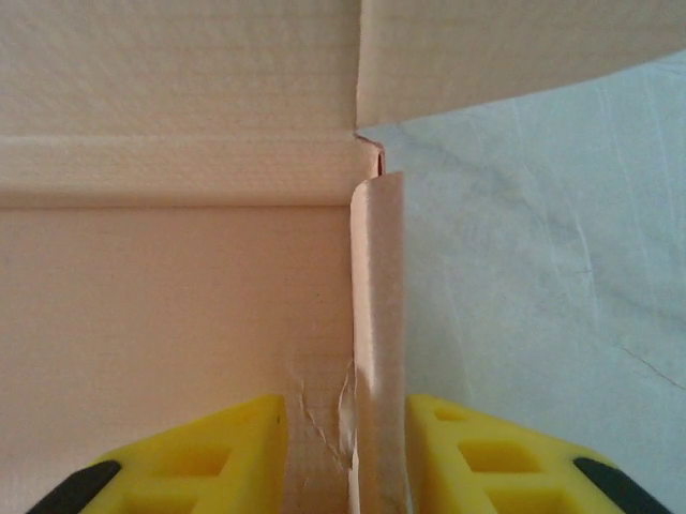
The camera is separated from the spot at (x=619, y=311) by 0.102 m.
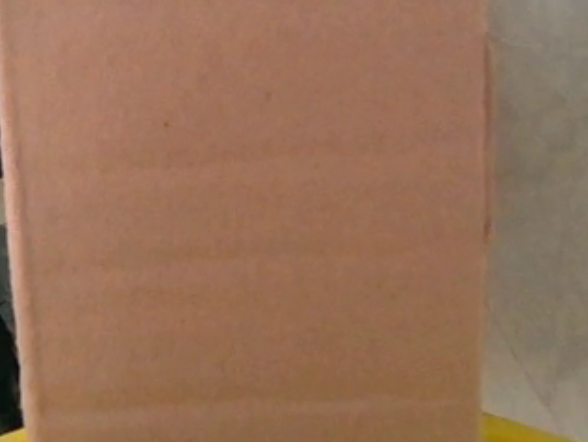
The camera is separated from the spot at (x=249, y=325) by 0.064 m.
